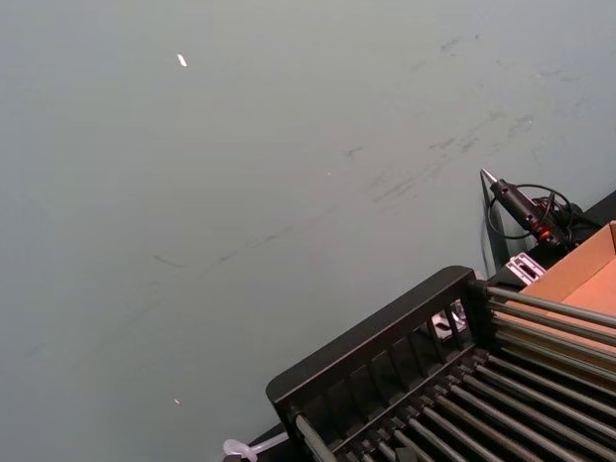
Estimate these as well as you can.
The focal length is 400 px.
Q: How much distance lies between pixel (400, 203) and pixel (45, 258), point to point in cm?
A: around 35.9 cm
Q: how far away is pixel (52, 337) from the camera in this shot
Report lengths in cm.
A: around 34.3 cm
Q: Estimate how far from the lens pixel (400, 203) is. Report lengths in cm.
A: around 46.1 cm
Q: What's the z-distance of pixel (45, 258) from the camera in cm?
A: around 33.2 cm
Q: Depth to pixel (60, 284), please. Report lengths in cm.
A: around 33.9 cm
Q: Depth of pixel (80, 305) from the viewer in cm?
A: around 34.7 cm
